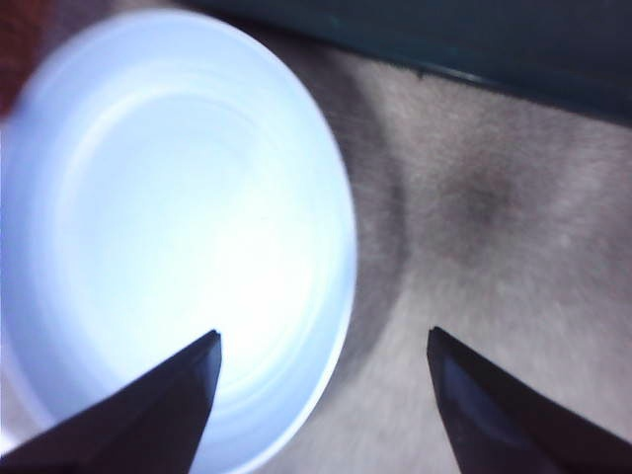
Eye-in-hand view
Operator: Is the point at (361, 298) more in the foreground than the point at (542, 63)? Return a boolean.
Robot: False
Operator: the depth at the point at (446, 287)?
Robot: I'd estimate 16.6 centimetres.
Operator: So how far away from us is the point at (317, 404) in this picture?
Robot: Estimated at 18.6 centimetres.
